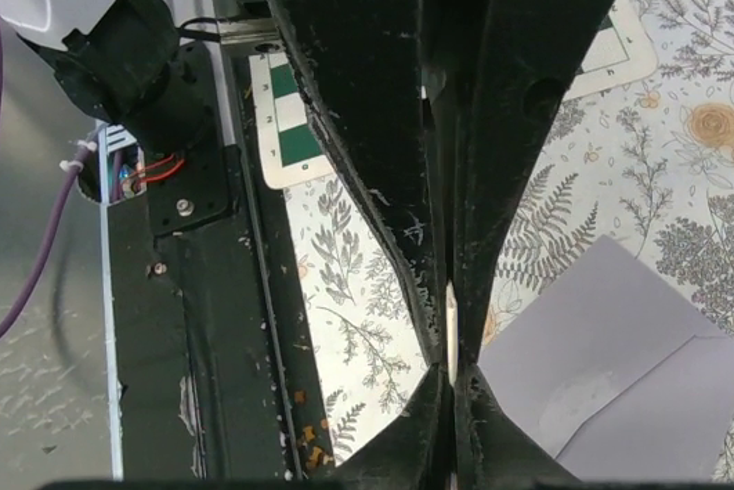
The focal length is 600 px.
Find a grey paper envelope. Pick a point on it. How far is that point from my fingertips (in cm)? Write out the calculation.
Where the fingertips would meet: pixel (454, 376), depth: about 14.9 cm
Grey paper envelope: pixel (613, 368), depth: about 39.3 cm
Forward = object depth - fingertip depth = 39.3 - 14.9 = 24.4 cm
Right of the fingertips: about 10.3 cm
Down from the fingertips: about 2.5 cm
Total distance = sqrt(forward^2 + right^2 + down^2) = sqrt(24.4^2 + 10.3^2 + 2.5^2) = 26.6 cm
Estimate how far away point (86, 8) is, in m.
0.38
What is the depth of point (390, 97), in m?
0.10
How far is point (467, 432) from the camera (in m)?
0.10
